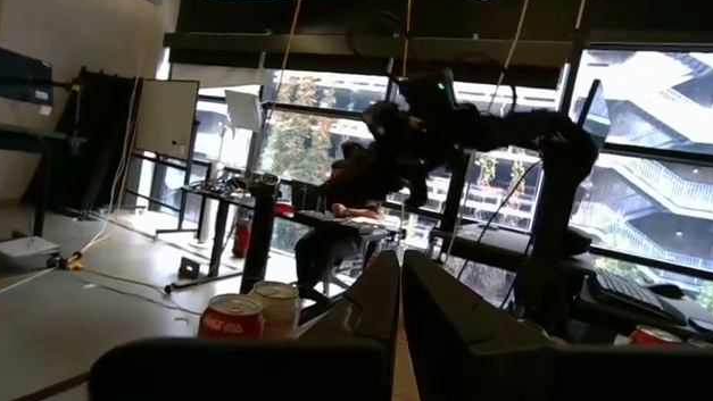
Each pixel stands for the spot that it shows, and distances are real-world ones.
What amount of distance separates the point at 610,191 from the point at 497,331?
3366 mm

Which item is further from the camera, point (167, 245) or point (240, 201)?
point (167, 245)

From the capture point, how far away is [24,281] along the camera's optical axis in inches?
99.49

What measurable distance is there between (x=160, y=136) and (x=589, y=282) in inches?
151.46

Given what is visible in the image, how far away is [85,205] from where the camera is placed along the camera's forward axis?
161.57 inches

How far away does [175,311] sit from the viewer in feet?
8.308

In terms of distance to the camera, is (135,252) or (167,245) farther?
(167,245)

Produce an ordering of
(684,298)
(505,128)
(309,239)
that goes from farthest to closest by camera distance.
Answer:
(309,239)
(684,298)
(505,128)

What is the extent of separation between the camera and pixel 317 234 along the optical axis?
2.894 metres

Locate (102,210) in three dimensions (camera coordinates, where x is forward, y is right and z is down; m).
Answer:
(4.264, -2.963, 0.120)

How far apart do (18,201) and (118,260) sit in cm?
181.0

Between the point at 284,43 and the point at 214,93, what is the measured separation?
1.040m

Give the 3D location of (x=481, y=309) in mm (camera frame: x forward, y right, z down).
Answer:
(68, 23, 20)

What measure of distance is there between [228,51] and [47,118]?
189.5cm

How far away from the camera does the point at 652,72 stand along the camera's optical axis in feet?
8.804

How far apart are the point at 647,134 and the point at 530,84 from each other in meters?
0.917

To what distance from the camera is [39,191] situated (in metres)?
3.238

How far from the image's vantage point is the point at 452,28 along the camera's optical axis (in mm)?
3156

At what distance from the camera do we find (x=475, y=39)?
308.5 cm

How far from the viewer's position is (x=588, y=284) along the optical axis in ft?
3.361

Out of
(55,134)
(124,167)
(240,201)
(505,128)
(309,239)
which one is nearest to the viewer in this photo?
(505,128)

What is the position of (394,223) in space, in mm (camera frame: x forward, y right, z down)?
(3029, 308, 187)

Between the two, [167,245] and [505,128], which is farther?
[167,245]
